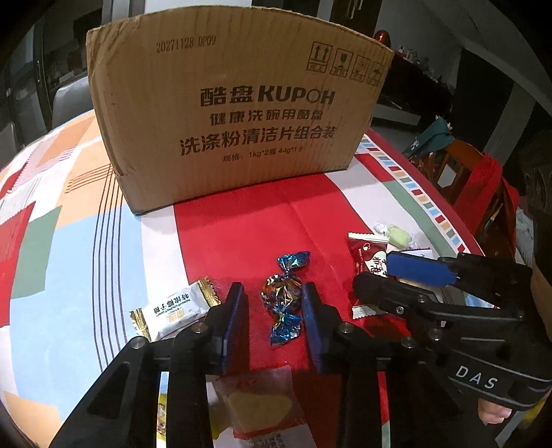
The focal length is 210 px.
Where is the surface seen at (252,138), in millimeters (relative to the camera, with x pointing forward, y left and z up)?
(147, 16, 72)

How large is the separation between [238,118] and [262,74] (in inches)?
1.38

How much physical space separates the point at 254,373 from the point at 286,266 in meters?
0.072

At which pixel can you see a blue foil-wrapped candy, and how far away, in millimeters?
[284,295], 123 millimeters

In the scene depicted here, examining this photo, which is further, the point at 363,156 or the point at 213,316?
the point at 363,156

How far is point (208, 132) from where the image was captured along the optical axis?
0.417 ft

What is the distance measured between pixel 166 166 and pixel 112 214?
0.260 feet

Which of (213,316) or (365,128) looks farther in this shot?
(365,128)

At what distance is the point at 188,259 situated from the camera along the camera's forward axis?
14.0 cm

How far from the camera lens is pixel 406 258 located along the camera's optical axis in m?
0.129

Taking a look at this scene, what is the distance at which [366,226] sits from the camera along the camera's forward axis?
0.600ft

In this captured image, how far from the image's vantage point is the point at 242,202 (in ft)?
0.587

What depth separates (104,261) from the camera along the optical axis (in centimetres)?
12.6

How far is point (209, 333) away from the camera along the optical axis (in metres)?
0.074

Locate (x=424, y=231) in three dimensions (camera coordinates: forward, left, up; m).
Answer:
(0.195, -0.170, 0.004)

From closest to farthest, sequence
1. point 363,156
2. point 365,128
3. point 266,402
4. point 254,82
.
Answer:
point 266,402
point 254,82
point 365,128
point 363,156

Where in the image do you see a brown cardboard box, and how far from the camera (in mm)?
[237,104], 118 mm

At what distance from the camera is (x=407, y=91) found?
2.119 metres

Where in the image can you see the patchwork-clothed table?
(69,247)

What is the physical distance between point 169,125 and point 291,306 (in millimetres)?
134
